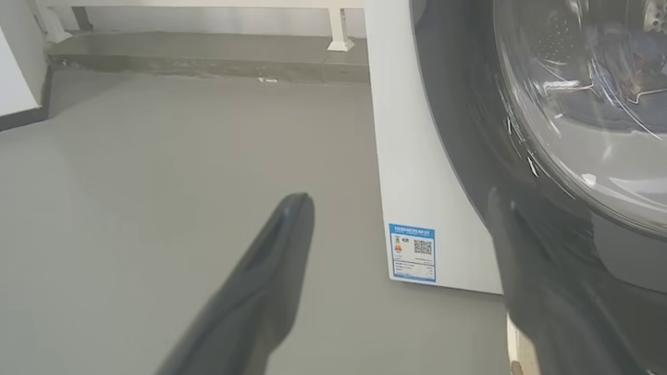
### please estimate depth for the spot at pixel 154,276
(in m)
approx. 0.846 meters

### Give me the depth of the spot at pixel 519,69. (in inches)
approx. 17.9 inches

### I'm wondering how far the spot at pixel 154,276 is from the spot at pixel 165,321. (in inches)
approx. 4.4 inches

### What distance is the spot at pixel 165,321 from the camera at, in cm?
approx. 76.1 centimeters

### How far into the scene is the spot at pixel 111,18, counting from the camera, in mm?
approx. 1571 millimeters

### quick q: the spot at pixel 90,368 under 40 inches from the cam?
yep

